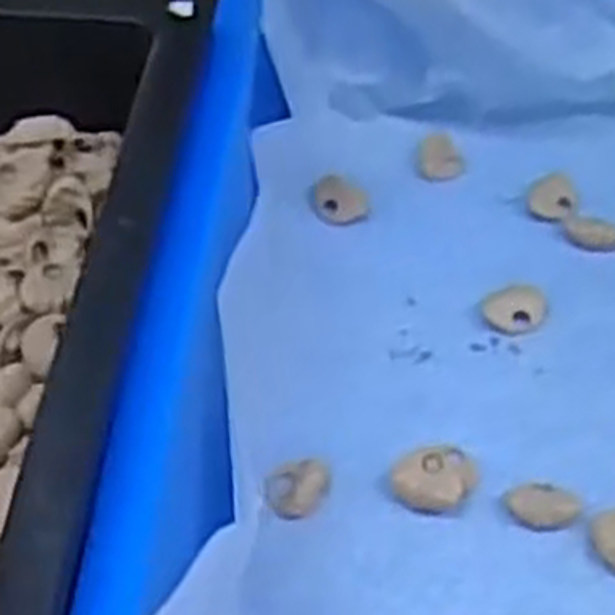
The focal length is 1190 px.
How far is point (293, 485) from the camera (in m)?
0.372
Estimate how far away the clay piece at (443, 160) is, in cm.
48.0
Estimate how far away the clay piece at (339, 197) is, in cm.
46.5
